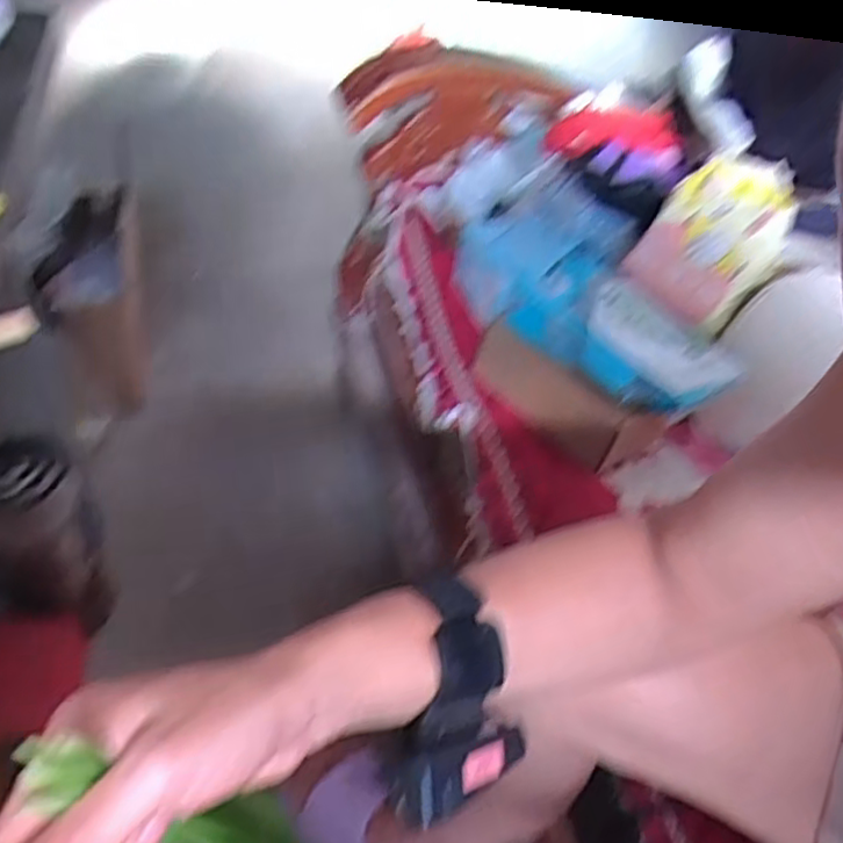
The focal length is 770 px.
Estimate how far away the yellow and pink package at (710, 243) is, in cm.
78.9
